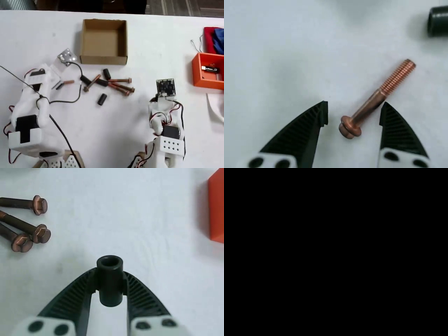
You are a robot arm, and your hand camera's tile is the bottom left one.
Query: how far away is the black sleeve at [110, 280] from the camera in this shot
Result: Around 0.118 m.
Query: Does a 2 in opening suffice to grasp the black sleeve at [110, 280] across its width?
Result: Yes.
